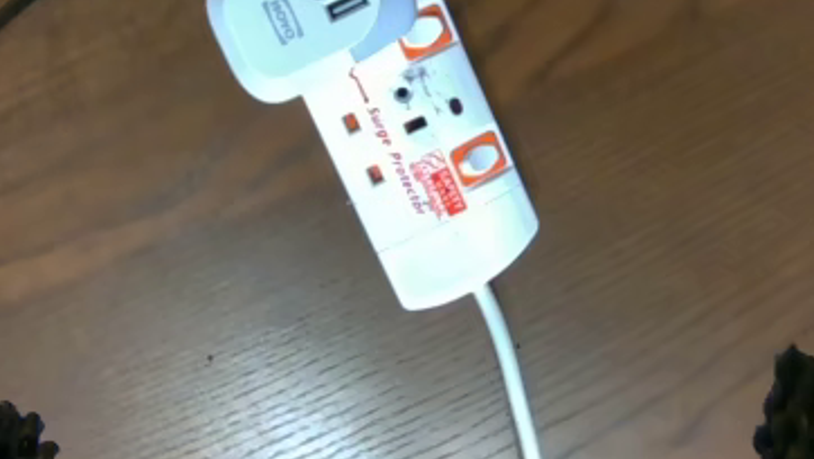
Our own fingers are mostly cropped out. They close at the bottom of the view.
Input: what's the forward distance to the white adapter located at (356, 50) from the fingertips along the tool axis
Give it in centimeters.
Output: 17.4
